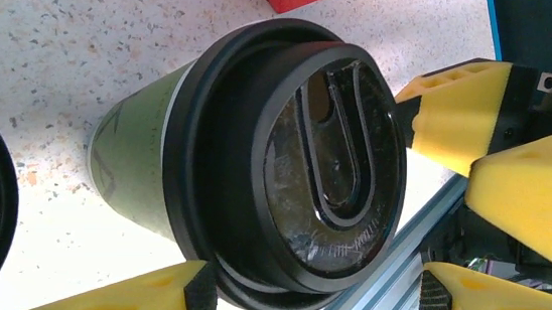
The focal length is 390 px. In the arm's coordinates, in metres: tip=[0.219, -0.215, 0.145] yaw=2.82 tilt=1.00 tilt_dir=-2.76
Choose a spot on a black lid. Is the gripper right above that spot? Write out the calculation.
Black lid: pixel (295, 163)
Where the gripper would land: (289, 275)
Offset right in the picture ≈ 0.004 m
Offset up in the picture ≈ 0.029 m
Picture right, in the arm's axes = (cos(yaw), sin(yaw)) = (cos(2.82), sin(2.82)) = (-0.949, 0.316)
Picture up, in the arm's axes = (-sin(yaw), cos(yaw)) = (-0.316, -0.949)
Move = offset right · picture right + offset up · picture up = 0.004 · (-0.949, 0.316) + 0.029 · (-0.316, -0.949) = (-0.013, -0.026) m
New position = tip + move = (0.219, -0.215) + (-0.013, -0.026) = (0.206, -0.241) m
Length of the move = √((-0.013)² + (-0.026)²) = 0.029 m
Lined up (within 0.02 m)? 0.029 ≥ 0.02, so no
